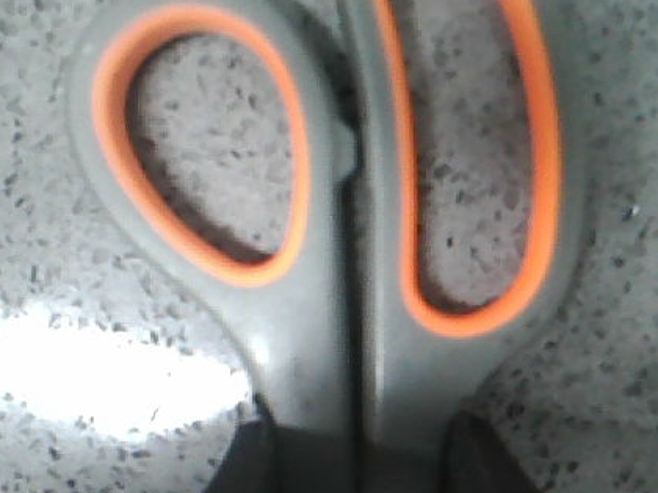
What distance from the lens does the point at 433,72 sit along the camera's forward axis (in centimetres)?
12.0

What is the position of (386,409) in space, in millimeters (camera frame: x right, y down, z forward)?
(8, 24, 110)

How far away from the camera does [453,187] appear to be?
119mm

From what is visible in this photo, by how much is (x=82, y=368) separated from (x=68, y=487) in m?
0.020

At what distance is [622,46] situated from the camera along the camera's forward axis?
0.121 m

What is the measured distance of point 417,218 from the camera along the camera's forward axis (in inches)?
4.62

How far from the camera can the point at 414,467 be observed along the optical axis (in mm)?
111

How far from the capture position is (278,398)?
0.110 meters

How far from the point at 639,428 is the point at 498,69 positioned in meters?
0.062

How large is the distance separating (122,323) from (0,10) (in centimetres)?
5.2

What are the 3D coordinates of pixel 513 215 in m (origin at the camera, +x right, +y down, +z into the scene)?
(0.029, -0.005, 0.119)

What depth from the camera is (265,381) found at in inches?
4.35

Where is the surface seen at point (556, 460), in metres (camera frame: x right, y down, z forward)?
(0.037, 0.035, 0.124)

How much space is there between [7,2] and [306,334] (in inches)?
2.77

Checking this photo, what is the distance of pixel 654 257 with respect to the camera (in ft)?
0.399

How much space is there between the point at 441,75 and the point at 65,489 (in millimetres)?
90

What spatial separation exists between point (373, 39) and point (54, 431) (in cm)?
8.0

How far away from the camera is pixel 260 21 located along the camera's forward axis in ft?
0.372
